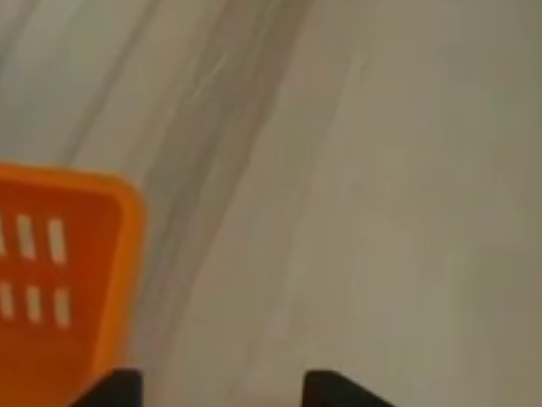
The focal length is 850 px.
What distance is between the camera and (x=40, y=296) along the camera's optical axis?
0.200 meters

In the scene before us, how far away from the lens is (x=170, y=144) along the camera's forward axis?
256mm

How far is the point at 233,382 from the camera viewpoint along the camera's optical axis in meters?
0.214

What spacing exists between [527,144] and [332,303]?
0.283ft

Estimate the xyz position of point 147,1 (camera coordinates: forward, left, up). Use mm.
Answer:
(291, 43, 68)

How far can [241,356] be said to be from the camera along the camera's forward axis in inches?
8.60

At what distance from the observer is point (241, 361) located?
0.714ft

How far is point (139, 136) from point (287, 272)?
0.063m

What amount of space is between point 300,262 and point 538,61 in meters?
0.115

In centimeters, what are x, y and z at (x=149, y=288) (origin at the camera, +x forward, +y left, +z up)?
(22.6, 3.3, -2.3)

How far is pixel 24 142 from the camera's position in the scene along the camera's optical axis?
0.250 meters

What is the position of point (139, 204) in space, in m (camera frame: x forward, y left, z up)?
(0.172, 0.027, 0.000)

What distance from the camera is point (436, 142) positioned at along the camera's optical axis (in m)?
0.269

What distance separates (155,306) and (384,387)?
63mm

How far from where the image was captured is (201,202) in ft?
0.803

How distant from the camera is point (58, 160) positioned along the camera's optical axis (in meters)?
0.247

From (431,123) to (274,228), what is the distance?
0.065 metres
